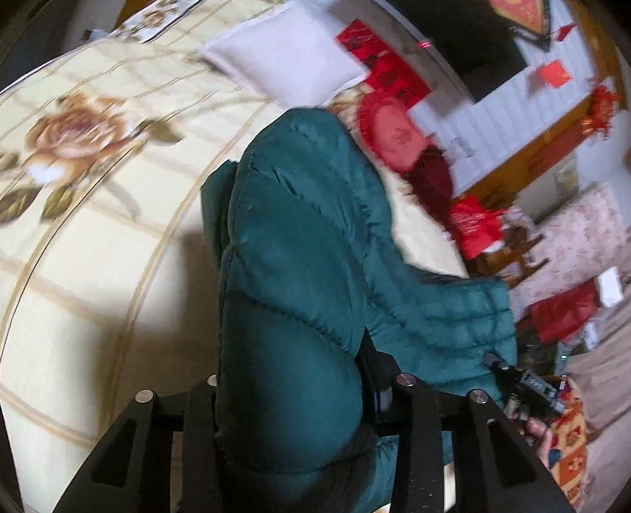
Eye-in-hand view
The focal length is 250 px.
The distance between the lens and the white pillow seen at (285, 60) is 517 millimetres.
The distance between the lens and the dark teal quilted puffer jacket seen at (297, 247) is 91 millimetres.
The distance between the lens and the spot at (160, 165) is 237 millimetres.
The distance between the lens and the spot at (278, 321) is 73 millimetres.
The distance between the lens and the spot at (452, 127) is 1013 millimetres.
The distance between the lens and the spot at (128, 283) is 162 millimetres.
